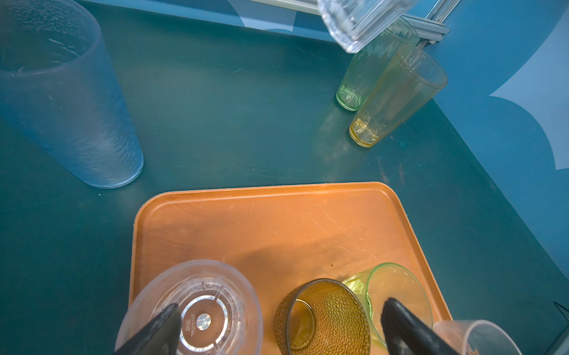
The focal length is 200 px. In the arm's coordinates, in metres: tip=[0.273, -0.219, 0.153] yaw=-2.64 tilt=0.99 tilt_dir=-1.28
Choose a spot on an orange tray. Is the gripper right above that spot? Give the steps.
Orange tray: at (291, 234)
Spot straight below the gripper: (238, 312)
Error right in the picture ≈ 0.060 m
Error up in the picture ≈ 0.081 m
Picture right, in the arm's axes = (cos(yaw), sin(yaw)) = (cos(-2.64), sin(-2.64)) = (-0.877, -0.481)
Picture up, in the arm's axes = (-sin(yaw), cos(yaw)) = (0.481, -0.877)
Move = error right · picture right + error up · picture up = 0.060 · (-0.877, -0.481) + 0.081 · (0.481, -0.877) = (-0.014, -0.100) m
New position = tip + move = (0.273, -0.219) + (-0.014, -0.100) = (0.259, -0.319) m
Length of the move = √((-0.014)² + (-0.100)²) = 0.101 m
Lined up (within 0.02 m)? 0.101 ≥ 0.02, so no
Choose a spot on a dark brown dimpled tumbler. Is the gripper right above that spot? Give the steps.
Dark brown dimpled tumbler: at (321, 321)
Spot straight below the gripper: (238, 312)
Error right in the picture ≈ 0.085 m
Error up in the picture ≈ -0.009 m
Picture right, in the arm's axes = (cos(yaw), sin(yaw)) = (cos(-2.64), sin(-2.64)) = (-0.877, -0.481)
Picture up, in the arm's axes = (-sin(yaw), cos(yaw)) = (0.481, -0.877)
Move = error right · picture right + error up · picture up = 0.085 · (-0.877, -0.481) + (-0.009) · (0.481, -0.877) = (-0.079, -0.033) m
New position = tip + move = (0.273, -0.219) + (-0.079, -0.033) = (0.194, -0.252) m
Length of the move = √((-0.079)² + (-0.033)²) = 0.086 m
Lined up (within 0.02 m)? 0.086 ≥ 0.02, so no
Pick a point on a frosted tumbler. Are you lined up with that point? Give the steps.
Frosted tumbler: at (413, 77)
Spot straight below the gripper: (238, 312)
Error right in the picture ≈ 0.194 m
Error up in the picture ≈ 0.258 m
Picture right, in the arm's axes = (cos(yaw), sin(yaw)) = (cos(-2.64), sin(-2.64)) = (-0.877, -0.481)
Picture up, in the arm's axes = (-sin(yaw), cos(yaw)) = (0.481, -0.877)
Move = error right · picture right + error up · picture up = 0.194 · (-0.877, -0.481) + 0.258 · (0.481, -0.877) = (-0.046, -0.320) m
New position = tip + move = (0.273, -0.219) + (-0.046, -0.320) = (0.227, -0.539) m
Length of the move = √((-0.046)² + (-0.320)²) = 0.323 m
Lined up (within 0.02 m)? 0.323 ≥ 0.02, so no
